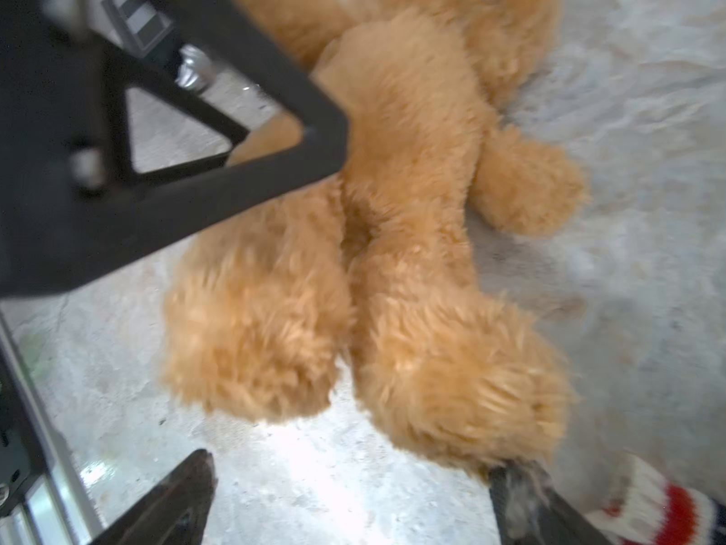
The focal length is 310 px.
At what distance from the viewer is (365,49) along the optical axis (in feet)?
0.46

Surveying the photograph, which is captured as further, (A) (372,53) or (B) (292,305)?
(A) (372,53)

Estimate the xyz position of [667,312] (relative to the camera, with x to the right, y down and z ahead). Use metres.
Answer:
(0.159, 0.020, 0.169)

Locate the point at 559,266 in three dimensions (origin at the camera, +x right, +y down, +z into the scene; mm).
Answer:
(115, -2, 187)

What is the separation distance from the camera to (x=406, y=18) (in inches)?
5.81

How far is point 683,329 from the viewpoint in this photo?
0.544 ft

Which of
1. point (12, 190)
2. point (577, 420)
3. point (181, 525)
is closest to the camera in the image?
point (12, 190)

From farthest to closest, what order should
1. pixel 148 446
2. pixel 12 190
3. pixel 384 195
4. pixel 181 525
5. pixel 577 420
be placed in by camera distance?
pixel 148 446, pixel 577 420, pixel 384 195, pixel 181 525, pixel 12 190

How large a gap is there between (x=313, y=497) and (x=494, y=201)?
20.2 centimetres

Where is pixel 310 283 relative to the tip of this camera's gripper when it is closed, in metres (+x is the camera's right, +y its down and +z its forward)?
(-0.010, -0.053, 0.005)

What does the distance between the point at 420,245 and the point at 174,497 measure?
4.20 inches

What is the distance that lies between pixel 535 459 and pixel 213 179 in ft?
0.36

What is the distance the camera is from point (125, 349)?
9.76 inches

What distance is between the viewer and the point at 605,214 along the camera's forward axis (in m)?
0.19

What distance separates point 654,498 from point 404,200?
0.522 feet

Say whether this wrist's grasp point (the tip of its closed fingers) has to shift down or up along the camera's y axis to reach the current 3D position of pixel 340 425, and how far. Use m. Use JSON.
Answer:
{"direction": "down", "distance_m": 0.036}

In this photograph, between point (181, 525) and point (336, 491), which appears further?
point (336, 491)

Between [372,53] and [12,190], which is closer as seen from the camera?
[12,190]

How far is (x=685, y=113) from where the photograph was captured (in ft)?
0.64

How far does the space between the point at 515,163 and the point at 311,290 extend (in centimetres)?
14.7

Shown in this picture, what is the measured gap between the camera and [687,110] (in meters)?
0.20

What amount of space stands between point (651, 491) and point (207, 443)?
0.821ft

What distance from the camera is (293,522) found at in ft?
0.59

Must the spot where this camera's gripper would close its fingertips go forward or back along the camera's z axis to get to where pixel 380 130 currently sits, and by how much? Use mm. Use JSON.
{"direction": "forward", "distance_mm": 45}

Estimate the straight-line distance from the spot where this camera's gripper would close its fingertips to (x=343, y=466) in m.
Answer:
0.11

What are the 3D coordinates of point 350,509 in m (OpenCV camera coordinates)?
(-0.008, 0.134, 0.176)

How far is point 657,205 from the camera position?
0.18 metres
